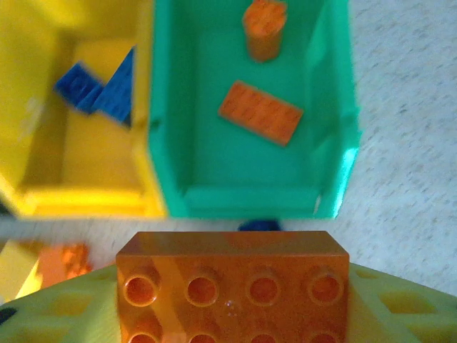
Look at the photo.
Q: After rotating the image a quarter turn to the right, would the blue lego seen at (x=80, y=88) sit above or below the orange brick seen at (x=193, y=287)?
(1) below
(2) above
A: 2
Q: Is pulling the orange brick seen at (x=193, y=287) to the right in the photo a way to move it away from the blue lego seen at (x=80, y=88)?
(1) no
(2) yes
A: 2
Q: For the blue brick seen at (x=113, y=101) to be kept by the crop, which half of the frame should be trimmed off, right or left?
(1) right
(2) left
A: 1
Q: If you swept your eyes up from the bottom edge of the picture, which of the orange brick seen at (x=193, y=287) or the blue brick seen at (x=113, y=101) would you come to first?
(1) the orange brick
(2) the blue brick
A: 1
